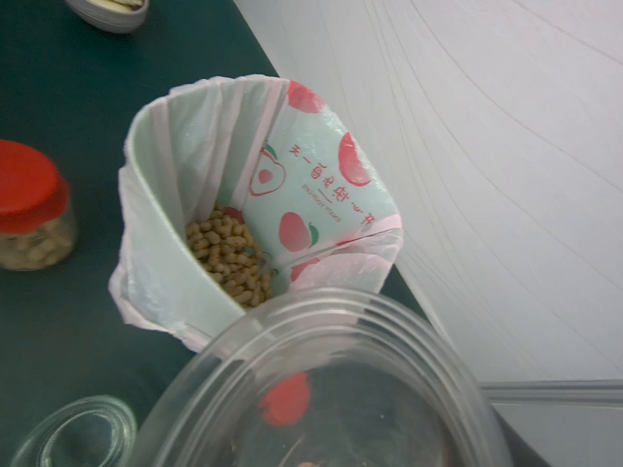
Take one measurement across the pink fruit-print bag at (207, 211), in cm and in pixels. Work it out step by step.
Physical size ≈ 23.8 cm
Edge pixels: (122, 240), (367, 160)
Apparent size = √((367 - 122)² + (240 - 160)²) = 258 px
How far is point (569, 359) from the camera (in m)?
0.544
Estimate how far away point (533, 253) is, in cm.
50.8
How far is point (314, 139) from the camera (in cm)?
31.4
